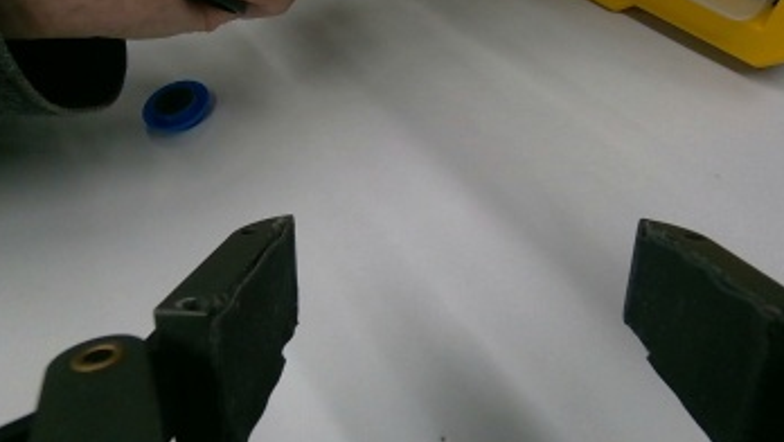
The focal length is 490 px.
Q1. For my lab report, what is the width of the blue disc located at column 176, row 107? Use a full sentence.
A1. A grasp on the blue disc located at column 176, row 107 requires a jaw opening of about 2.9 cm.

